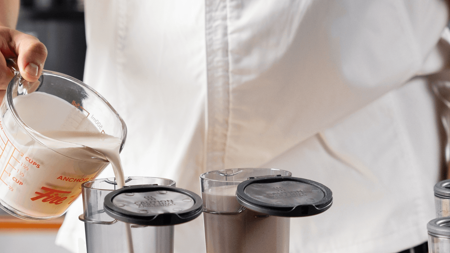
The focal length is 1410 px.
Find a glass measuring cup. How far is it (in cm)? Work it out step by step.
Position in the image: (42, 147)
Endpoints: (1, 207), (90, 87)
Span in the image = sqrt((90 - 1)^2 + (207 - 87)^2) = 149 px
Actual span ≈ 12.4 cm
Depth = focal length * actual span / span in the image = 1410 * 12.4 / 149 = 117.3 cm
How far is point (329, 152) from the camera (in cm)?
146.6
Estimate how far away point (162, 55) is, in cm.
144.2
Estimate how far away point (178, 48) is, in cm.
142.9
